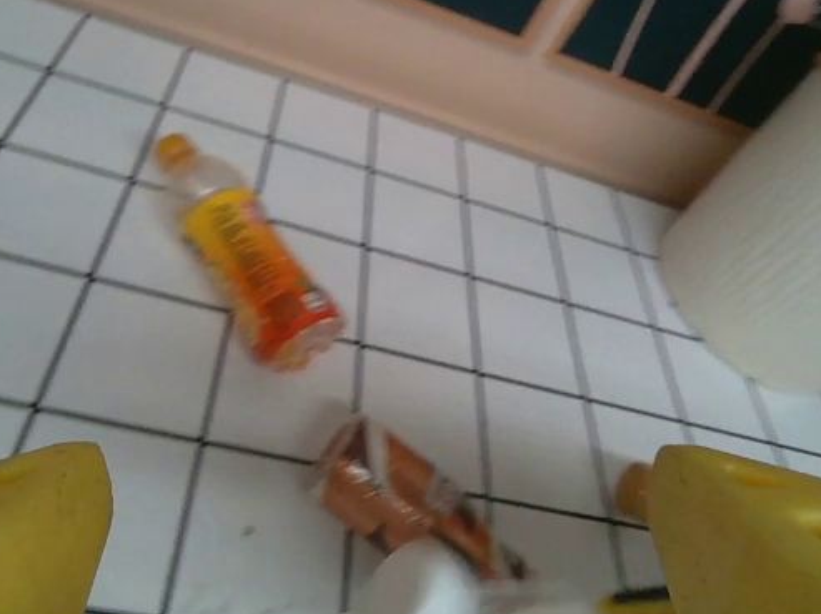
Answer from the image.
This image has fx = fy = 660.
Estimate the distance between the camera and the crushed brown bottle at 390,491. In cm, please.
approximately 37.0 centimetres

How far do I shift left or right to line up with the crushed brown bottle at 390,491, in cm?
0.9 centimetres right

